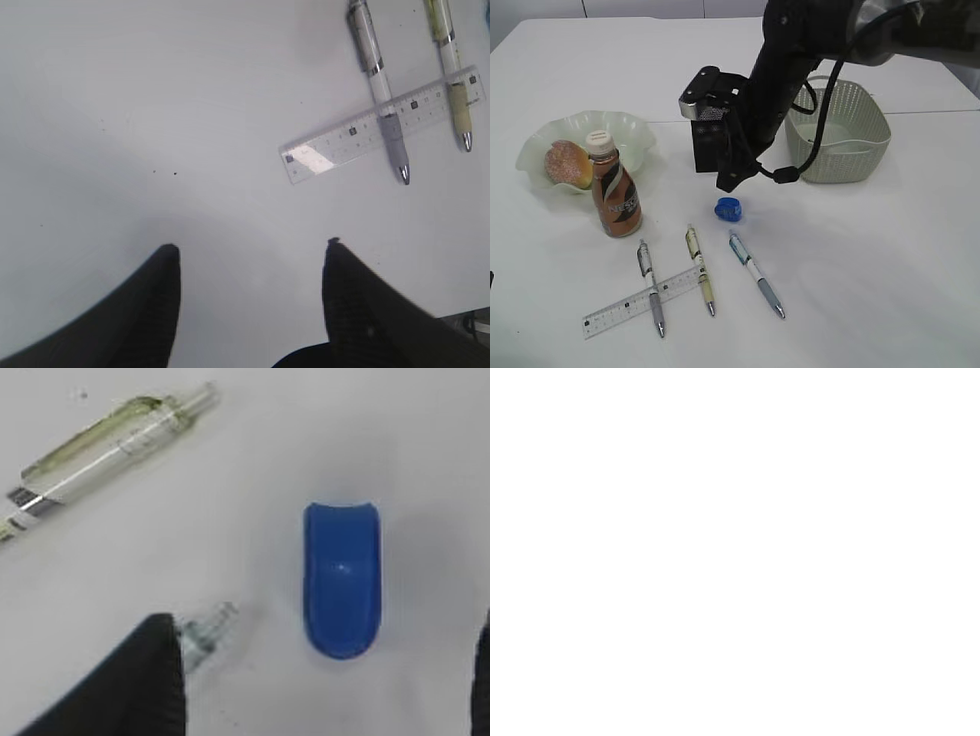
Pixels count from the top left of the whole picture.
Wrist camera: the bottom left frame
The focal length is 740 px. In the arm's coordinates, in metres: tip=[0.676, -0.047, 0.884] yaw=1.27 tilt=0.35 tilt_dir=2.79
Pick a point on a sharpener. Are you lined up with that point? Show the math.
Sharpener: pixel (344, 573)
Spot straight below the gripper: (315, 560)
Error right in the picture ≈ 0.007 m
Error up in the picture ≈ -0.003 m
Picture right, in the arm's axes = (cos(yaw), sin(yaw)) = (cos(1.27), sin(1.27)) = (0.296, 0.955)
Picture up, in the arm's axes = (-sin(yaw), cos(yaw)) = (-0.955, 0.296)
Move = error right × picture right + error up × picture up = 0.007 × (0.296, 0.955) + (-0.003) × (-0.955, 0.296) = (0.005, 0.006) m
Goal = tip + move = (0.676, -0.047) + (0.005, 0.006) = (0.681, -0.041) m
Distance to move = √(0.005² + 0.006²) = 0.008 m
Lined up (within 0.02 m)? 0.008 < 0.02, so yes
